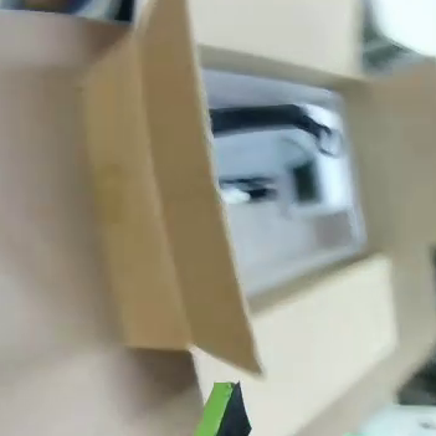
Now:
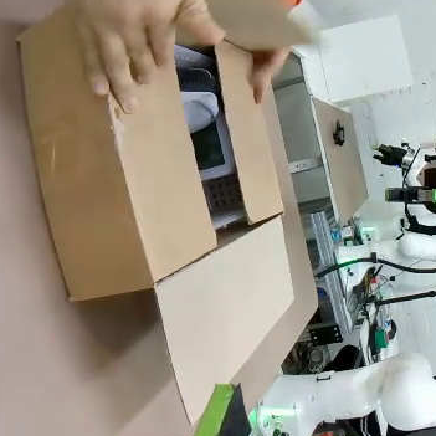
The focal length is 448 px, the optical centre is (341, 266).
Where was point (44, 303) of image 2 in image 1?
[95, 344]
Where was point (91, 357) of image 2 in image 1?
[144, 396]
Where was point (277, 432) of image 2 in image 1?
out of view
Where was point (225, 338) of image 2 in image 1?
[284, 395]
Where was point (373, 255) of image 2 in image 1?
out of view
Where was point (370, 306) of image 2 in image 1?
out of view
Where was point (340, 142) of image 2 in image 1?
out of view
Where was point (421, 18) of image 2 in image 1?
out of view
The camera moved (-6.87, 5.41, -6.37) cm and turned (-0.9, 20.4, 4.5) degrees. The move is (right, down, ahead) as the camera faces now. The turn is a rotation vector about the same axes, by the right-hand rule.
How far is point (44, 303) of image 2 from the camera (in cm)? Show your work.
Match in image 1: (95, 344)
Lens distortion: too large to triangulate
Estimated depth ≈ 31.7 cm
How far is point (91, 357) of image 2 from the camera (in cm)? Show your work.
Match in image 1: (144, 396)
Lens distortion: too large to triangulate
Estimated depth ≈ 36.3 cm
